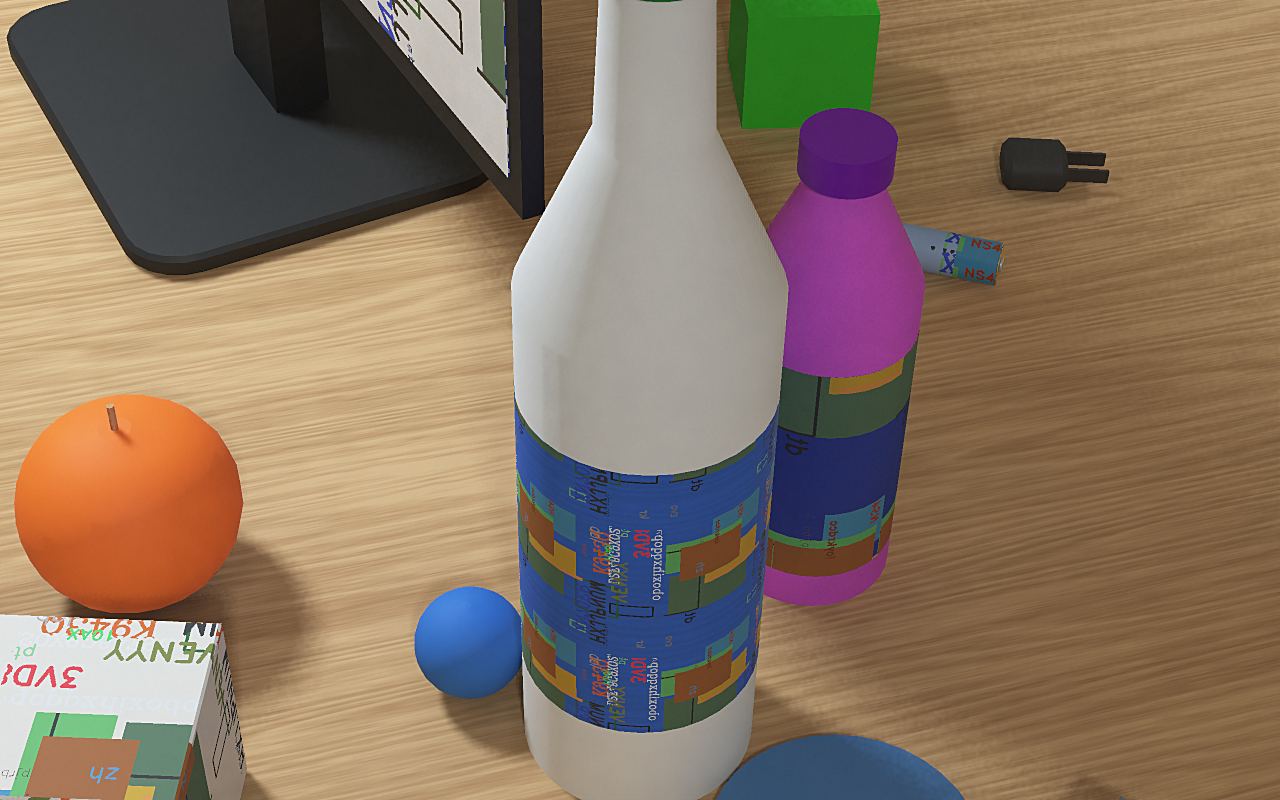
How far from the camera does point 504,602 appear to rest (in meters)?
0.69

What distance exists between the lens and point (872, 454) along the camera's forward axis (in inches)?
27.22

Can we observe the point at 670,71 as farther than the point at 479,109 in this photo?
No

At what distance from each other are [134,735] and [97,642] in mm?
39

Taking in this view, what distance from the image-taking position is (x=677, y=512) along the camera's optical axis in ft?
1.90

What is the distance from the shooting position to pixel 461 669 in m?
0.68

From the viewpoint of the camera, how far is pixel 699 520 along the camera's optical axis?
0.58 meters

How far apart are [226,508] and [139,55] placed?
34.3cm

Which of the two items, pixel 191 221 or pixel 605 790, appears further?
pixel 191 221

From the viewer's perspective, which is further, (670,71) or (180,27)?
(180,27)

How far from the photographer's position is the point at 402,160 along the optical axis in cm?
91.2

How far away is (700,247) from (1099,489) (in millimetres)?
301

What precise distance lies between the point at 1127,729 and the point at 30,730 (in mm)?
352

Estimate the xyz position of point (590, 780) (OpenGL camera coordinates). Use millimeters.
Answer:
(-16, -121, -662)

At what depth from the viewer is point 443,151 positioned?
91.7 centimetres

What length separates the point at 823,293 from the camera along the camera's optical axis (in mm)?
647

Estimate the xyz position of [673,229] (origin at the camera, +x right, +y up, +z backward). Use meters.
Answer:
(0.009, 0.043, -0.531)
